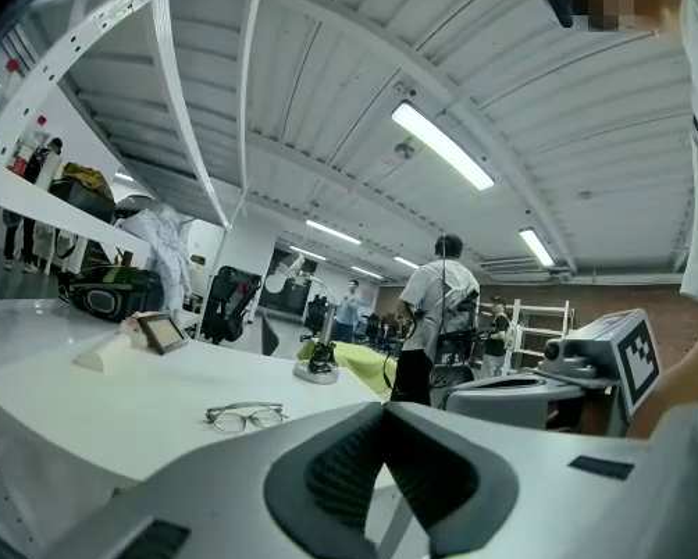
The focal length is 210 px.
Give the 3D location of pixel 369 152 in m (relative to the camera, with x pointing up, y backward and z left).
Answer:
(1.600, -2.420, -0.217)

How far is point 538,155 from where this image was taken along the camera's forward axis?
1.455m

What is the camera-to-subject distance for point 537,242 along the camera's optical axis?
2.263 metres

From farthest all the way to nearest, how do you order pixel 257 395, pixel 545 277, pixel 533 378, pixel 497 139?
1. pixel 545 277
2. pixel 497 139
3. pixel 257 395
4. pixel 533 378

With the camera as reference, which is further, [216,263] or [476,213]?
[476,213]

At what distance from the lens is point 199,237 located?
4490 mm

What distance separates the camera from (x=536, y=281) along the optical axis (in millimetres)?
3582

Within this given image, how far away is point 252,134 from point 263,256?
2.996 meters

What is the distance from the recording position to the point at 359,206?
3784mm

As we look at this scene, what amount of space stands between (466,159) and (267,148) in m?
2.451

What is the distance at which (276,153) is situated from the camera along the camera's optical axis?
2.604m

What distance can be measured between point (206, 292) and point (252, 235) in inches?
137.30

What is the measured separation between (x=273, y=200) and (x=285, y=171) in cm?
133.7

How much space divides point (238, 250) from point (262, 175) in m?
2.016

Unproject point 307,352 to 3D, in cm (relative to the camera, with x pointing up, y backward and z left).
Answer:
(-65.3, -182.5, 38.0)

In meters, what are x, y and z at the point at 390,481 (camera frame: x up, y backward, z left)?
(-0.298, -0.227, -0.051)

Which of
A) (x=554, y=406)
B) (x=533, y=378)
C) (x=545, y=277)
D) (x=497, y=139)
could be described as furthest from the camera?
(x=545, y=277)

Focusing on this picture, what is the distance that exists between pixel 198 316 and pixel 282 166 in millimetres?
2613

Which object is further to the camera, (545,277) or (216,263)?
(545,277)

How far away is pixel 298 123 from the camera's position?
7.305 ft

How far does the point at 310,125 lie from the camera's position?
88.05 inches

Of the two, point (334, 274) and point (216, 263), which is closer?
point (216, 263)

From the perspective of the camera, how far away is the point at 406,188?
2.888m
